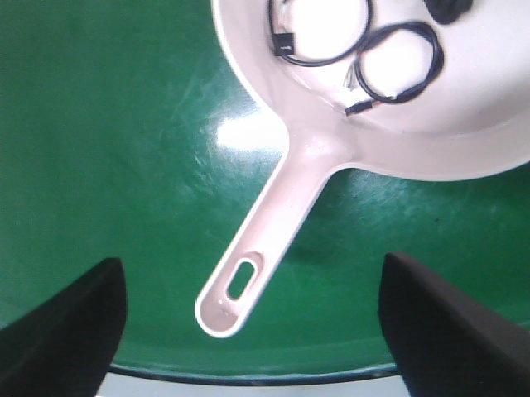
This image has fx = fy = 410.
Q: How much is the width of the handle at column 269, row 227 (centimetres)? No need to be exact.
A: 3
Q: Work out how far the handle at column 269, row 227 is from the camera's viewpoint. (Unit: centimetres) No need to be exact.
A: 24
